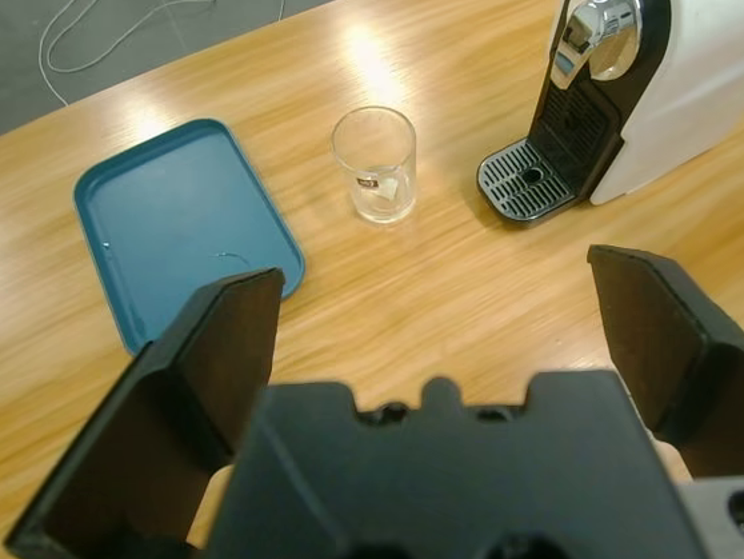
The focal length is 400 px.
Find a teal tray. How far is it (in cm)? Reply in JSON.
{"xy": [182, 239], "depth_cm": 39.1}
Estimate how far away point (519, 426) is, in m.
0.05
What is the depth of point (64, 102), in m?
1.39
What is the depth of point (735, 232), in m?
0.40
